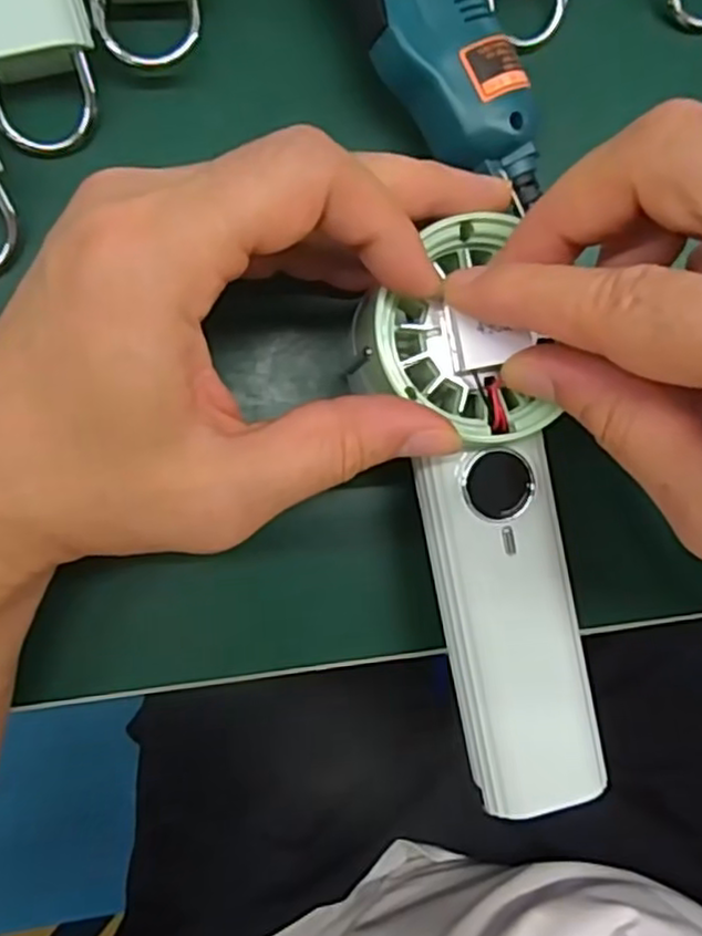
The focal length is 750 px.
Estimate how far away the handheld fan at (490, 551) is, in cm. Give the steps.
Edge pixels: (427, 224), (545, 816)
Real span ≈ 17.9 cm
Span in the image = √((545 − 427)² + (816 − 224)²) = 604 px
Depth = focal length × real span ÷ span in the image = 750 × 17.9 ÷ 604 = 22.2 cm
